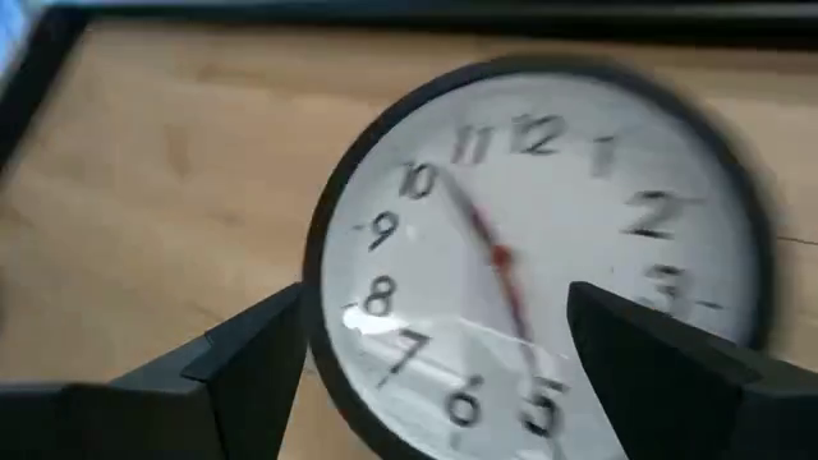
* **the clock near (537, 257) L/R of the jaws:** Right.
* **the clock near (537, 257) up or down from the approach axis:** Down.
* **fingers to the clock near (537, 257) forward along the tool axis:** 8.4 cm.
